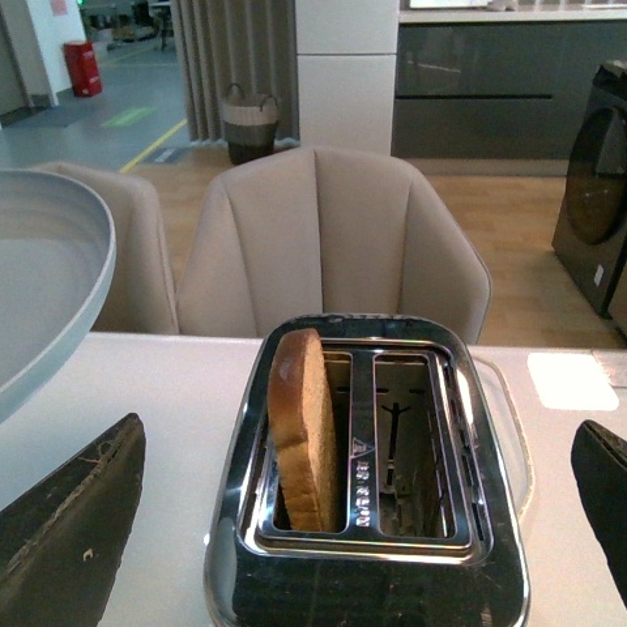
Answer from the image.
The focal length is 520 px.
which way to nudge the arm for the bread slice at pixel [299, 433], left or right Left, no doubt.
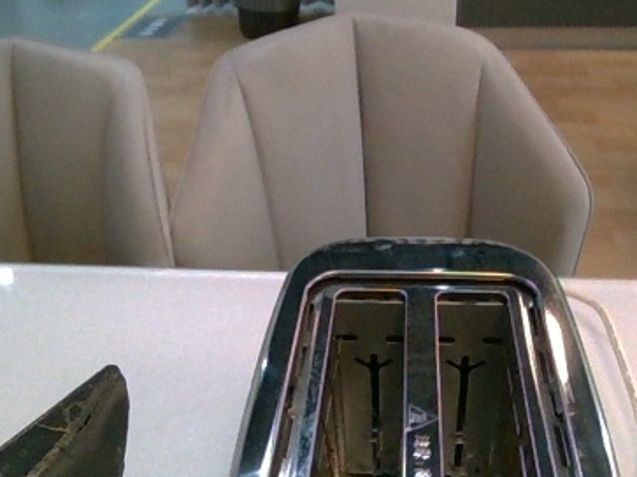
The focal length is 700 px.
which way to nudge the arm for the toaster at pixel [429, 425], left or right Right, no doubt.
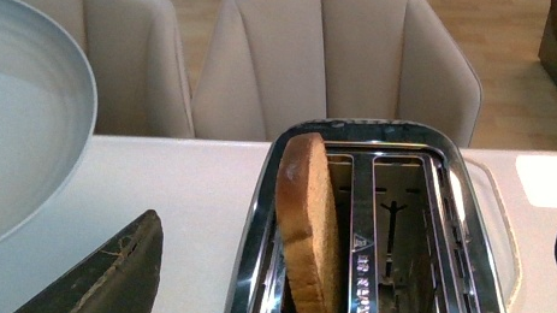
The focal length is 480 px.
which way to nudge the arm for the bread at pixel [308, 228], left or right Left, no doubt.
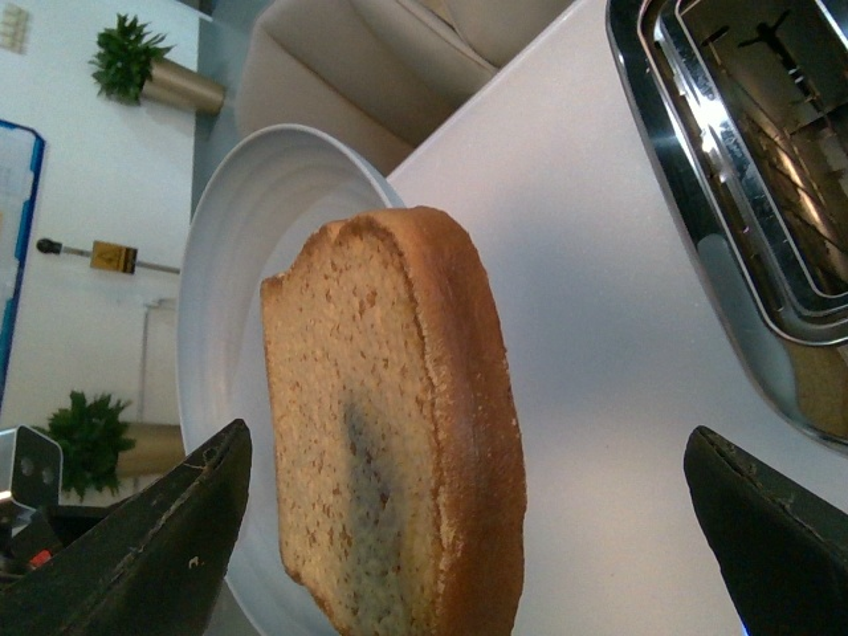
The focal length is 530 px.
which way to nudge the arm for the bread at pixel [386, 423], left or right Left, no doubt.
